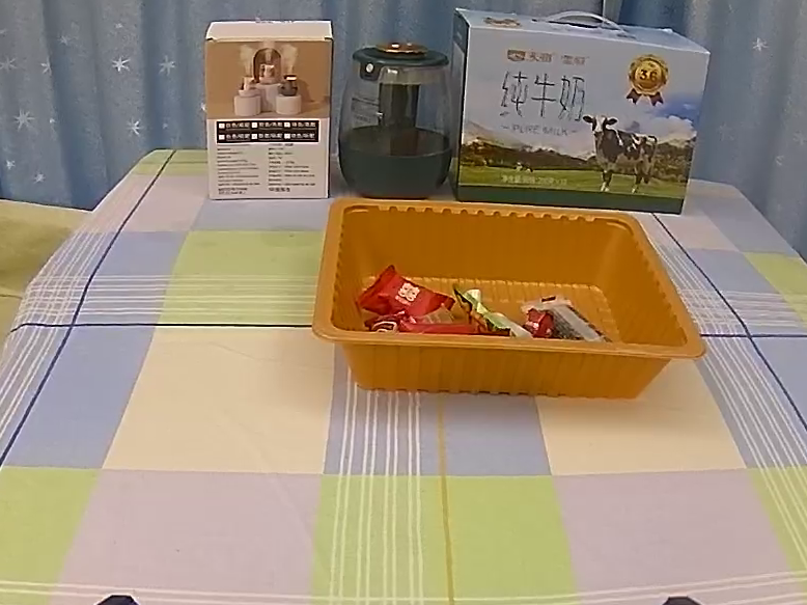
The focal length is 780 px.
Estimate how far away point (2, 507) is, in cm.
45.3
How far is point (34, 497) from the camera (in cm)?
46.1
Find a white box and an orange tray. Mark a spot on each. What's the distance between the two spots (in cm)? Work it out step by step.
White box: pixel (268, 74), depth ≈ 75.3 cm
Orange tray: pixel (522, 256), depth ≈ 68.4 cm
Difference across the image ≈ 33.0 cm
Depth difference = 75.3 - 68.4 = 6.9 cm
Distance = √(difference across the image² + depth difference²) = √(33.0² + 6.9²) = 33.7 cm
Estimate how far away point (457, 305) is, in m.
0.650
